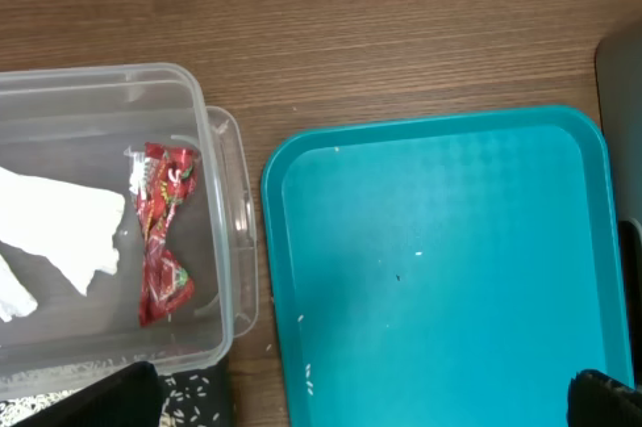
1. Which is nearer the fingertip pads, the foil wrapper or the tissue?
the foil wrapper
